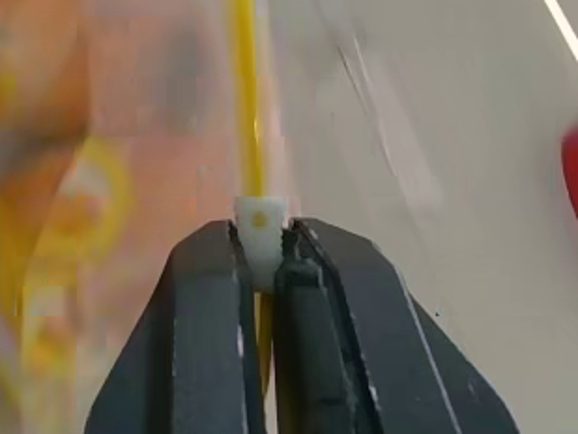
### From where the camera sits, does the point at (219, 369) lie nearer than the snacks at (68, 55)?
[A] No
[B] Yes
B

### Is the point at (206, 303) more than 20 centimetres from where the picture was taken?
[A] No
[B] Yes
A

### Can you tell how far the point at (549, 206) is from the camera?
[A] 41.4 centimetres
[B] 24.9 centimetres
A

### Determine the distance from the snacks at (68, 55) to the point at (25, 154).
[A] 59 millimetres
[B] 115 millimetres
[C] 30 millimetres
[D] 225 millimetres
C

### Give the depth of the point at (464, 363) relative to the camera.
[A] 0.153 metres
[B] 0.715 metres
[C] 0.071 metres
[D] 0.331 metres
C

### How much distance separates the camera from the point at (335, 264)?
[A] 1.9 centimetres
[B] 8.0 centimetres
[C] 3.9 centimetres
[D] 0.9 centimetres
B

